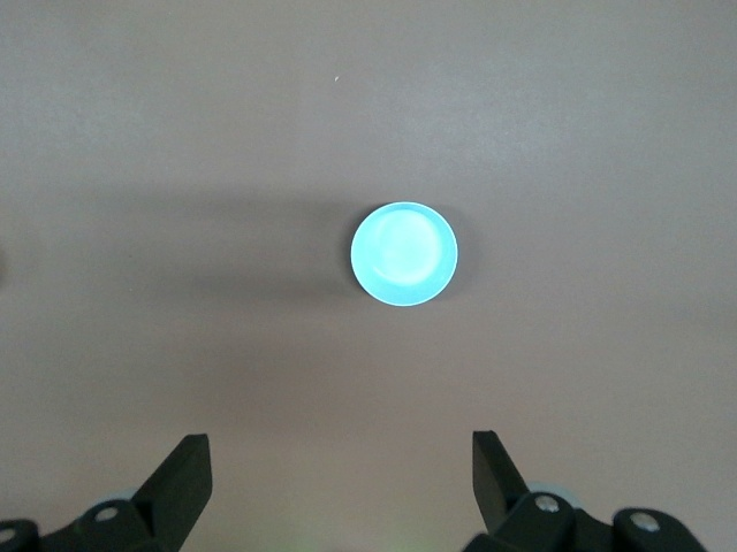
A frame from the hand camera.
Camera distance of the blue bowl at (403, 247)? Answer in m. About 0.538 m from the camera.
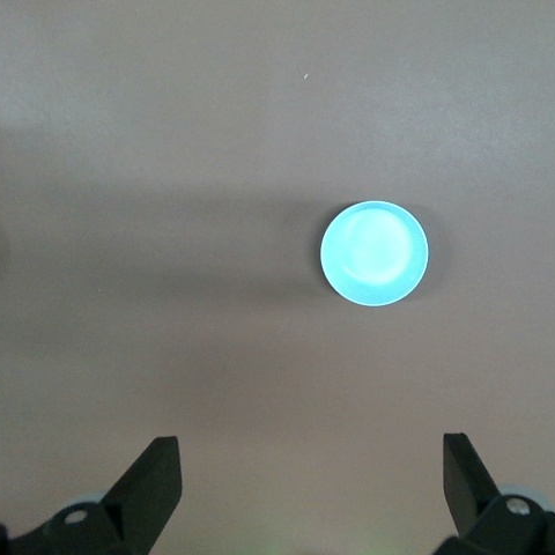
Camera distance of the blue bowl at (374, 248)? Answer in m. About 0.536 m from the camera.
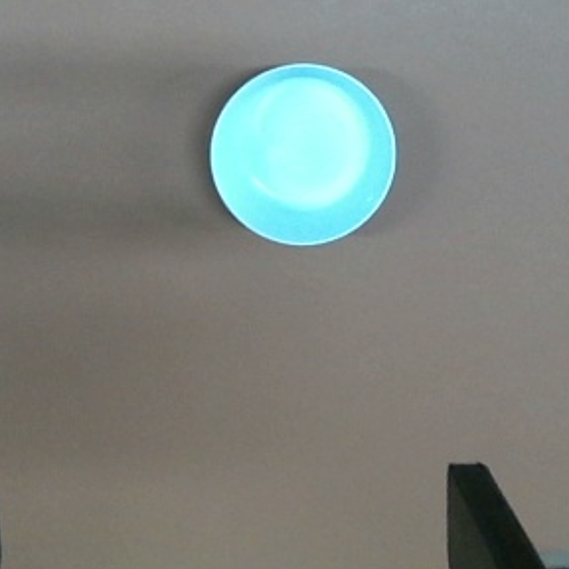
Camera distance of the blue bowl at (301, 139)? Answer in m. About 0.530 m from the camera.
